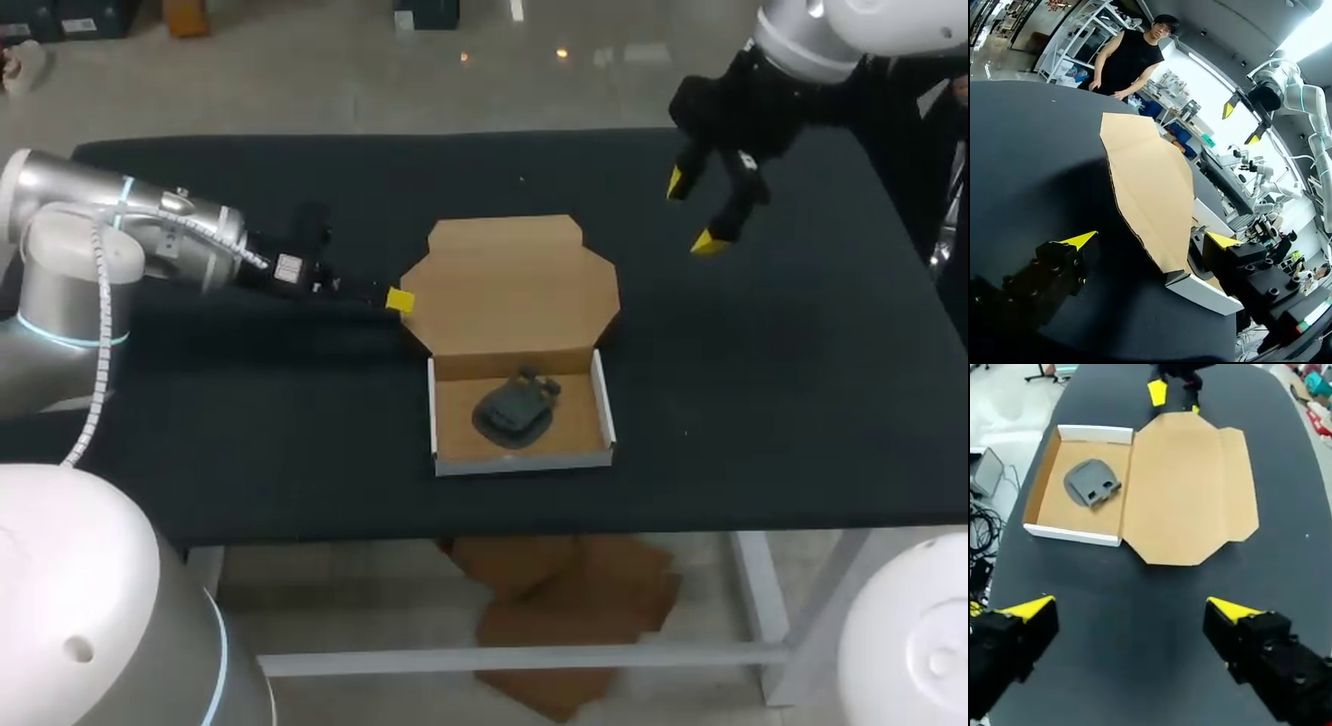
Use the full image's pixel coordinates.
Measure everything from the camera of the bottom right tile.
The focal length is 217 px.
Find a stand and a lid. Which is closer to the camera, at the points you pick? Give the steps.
Stand: pixel (1093, 480), depth ≈ 34.2 cm
Lid: pixel (1192, 487), depth ≈ 29.1 cm
Depths: 29.1 < 34.2
Answer: lid
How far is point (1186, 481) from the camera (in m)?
0.297
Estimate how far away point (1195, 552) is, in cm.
25.0
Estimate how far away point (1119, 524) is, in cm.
33.7
